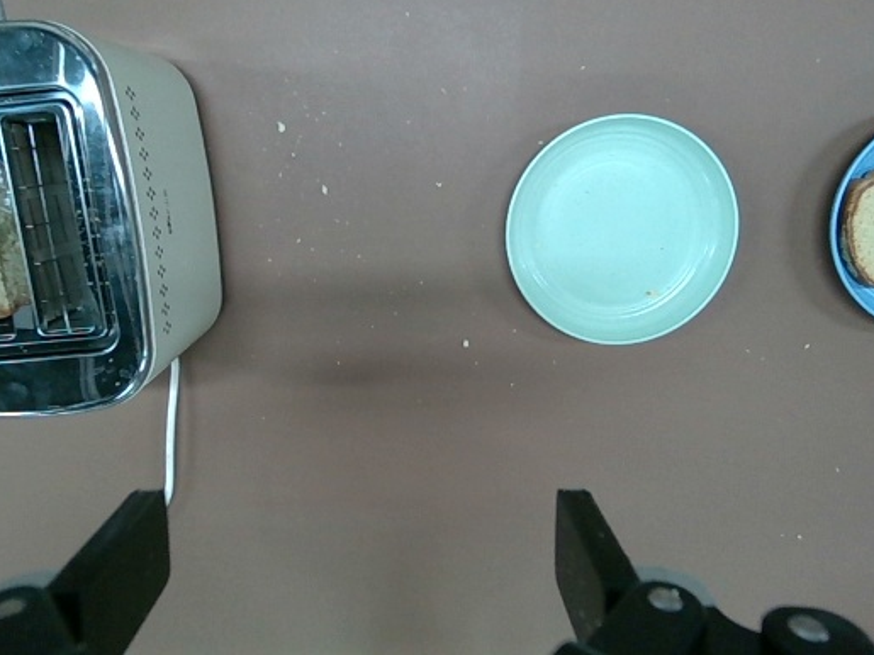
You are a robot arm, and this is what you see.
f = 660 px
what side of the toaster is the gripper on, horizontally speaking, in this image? right
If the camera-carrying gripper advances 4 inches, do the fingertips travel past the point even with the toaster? no
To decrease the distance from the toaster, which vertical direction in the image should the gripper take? up
